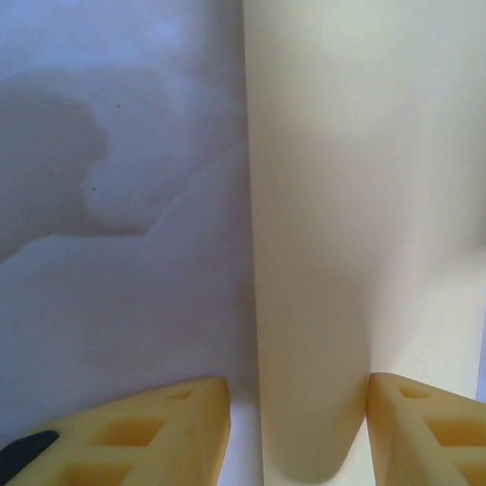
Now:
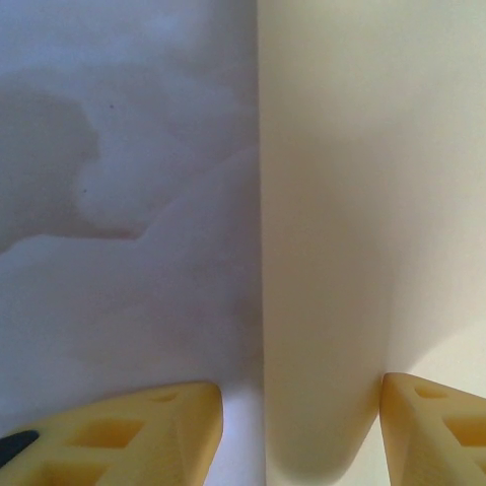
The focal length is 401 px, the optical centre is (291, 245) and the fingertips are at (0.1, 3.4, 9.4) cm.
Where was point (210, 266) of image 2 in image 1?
[211, 258]
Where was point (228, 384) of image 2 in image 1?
[232, 375]
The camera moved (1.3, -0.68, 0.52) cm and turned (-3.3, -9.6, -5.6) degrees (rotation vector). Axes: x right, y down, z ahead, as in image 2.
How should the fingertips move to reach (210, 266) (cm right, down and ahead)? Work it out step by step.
Same point in image 1: (211, 258)
Lens distortion: small
Corrected for the turn = (211, 258) rotated by (3.3, 9.6, 5.6) degrees = (279, 230)
Parallax in x = 279 − 210 = 69 px
Pixels from centre = 279 − 291 = -12 px
Depth = (focal length × move right − pixels from centre × move ahead) ÷ parallax = (401 × 1.3 − (-12) × 0.52) ÷ 69 = (521.3 − (-6.24)) ÷ 69 = 527.54 ÷ 69 = 7.6 cm
Right of the camera = (x − centre x) × depth ÷ focal length = (210 − 291) × 7.6 ÷ 401 = -1.5 cm
Down from the camera = (y − centre y) × depth ÷ focal length = (266 − 245) × 7.6 ÷ 401 = 0.4 cm
Offset = (right, down, depth) − fingertips = (-1.5, 0.4, 7.6) − (0.1, 3.4, 9.4) = (-1.6, -3.0, -1.8) cm
Between the fingers? no
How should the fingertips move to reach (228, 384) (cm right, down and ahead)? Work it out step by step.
Same point in image 1: (232, 375)
Lens distortion: small
Corrected for the turn = (232, 375) rotated by (3.3, 9.6, 5.6) degrees = (289, 346)
Parallax in x = 289 − 228 = 61 px
Pixels from centre = 289 − 291 = -2 px
Depth = (focal length × move right − pixels from centre × move ahead) ÷ parallax = (401 × 1.3 − (-2) × 0.52) ÷ 61 = (521.3 − (-1.04)) ÷ 61 = 522.34 ÷ 61 = 8.6 cm
Right of the camera = (x − centre x) × depth ÷ focal length = (228 − 291) × 8.6 ÷ 401 = -1.4 cm
Down from the camera = (y − centre y) × depth ÷ focal length = (384 − 245) × 8.6 ÷ 401 = 3.0 cm
Offset = (right, down, depth) − fingertips = (-1.4, 3.0, 8.6) − (0.1, 3.4, 9.4) = (-1.5, -0.4, -0.8) cm
Between the fingers? yes
